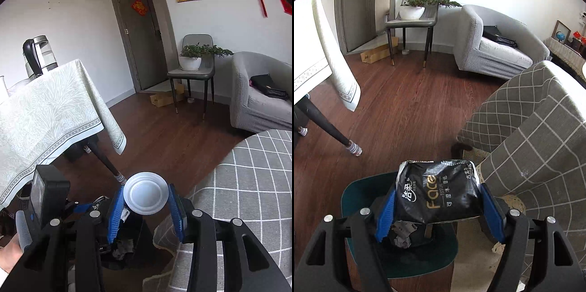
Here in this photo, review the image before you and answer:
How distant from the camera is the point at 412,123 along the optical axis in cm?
71.7

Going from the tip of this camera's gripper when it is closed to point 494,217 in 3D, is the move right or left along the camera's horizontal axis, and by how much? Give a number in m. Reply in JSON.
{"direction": "right", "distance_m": 0.036}

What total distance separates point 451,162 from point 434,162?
1.6 centimetres

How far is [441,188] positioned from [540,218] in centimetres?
18.3

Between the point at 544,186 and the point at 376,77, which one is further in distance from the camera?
the point at 376,77

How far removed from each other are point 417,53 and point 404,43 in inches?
7.93

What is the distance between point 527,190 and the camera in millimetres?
179

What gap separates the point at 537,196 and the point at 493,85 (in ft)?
3.620

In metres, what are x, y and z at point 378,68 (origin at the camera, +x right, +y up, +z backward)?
(-0.562, 0.707, -1.026)

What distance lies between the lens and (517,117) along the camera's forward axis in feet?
0.923

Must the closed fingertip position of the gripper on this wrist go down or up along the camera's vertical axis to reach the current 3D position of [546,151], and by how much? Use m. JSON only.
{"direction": "up", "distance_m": 0.032}

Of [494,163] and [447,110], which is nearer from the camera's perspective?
[494,163]

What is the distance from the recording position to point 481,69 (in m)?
0.886

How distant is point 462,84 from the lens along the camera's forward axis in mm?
976

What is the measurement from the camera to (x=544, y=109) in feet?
0.431

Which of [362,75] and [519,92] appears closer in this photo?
[519,92]

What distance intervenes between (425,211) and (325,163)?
0.733 meters

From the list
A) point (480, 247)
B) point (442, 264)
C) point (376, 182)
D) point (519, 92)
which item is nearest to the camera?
point (442, 264)

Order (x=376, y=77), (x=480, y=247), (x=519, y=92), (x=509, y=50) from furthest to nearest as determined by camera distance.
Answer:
(x=376, y=77) → (x=509, y=50) → (x=480, y=247) → (x=519, y=92)

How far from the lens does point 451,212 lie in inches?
3.72

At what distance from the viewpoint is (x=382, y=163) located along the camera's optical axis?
0.581m

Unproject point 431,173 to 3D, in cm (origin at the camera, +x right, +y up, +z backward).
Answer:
(-0.7, -2.3, -11.1)

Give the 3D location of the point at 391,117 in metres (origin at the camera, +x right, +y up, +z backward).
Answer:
(-0.266, 0.157, -0.724)

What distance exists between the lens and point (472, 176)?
11.2 cm

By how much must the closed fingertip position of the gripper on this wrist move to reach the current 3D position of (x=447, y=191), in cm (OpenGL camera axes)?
(0.7, 0.3, 2.8)

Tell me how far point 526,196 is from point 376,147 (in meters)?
0.630

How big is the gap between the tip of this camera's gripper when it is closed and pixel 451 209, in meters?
0.038
